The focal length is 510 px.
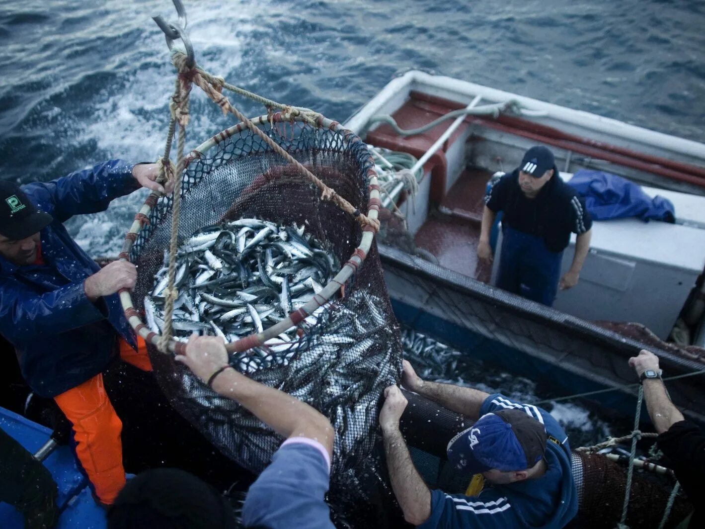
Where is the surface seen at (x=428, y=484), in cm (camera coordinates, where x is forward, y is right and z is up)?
(334, 49, -143)

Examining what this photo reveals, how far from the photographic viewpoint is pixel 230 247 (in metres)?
3.56

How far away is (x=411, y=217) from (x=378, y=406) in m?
3.96

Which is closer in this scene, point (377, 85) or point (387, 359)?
point (387, 359)

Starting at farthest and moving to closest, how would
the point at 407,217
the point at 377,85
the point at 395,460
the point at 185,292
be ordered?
the point at 377,85 → the point at 407,217 → the point at 185,292 → the point at 395,460

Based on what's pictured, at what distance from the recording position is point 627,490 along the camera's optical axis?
3020mm

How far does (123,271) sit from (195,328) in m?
0.62

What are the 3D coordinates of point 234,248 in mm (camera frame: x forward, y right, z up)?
(3540, -833, 113)

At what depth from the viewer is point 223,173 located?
3632 mm

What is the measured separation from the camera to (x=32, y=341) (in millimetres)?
2783

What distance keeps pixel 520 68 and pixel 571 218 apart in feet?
28.5

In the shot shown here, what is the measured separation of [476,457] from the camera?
2.50 metres

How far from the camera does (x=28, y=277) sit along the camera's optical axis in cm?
283

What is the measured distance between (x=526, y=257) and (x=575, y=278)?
1.57ft

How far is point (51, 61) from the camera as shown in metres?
10.7

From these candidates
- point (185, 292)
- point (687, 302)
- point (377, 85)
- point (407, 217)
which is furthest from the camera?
point (377, 85)

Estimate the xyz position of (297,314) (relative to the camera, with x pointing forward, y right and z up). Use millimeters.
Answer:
(2214, -242, -218)

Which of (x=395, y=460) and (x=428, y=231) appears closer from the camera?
(x=395, y=460)

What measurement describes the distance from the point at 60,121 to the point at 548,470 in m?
10.2

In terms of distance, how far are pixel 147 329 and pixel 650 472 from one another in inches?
134

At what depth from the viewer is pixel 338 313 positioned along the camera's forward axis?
105 inches

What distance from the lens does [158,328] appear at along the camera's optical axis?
284 cm

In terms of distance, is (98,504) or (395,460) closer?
(395,460)
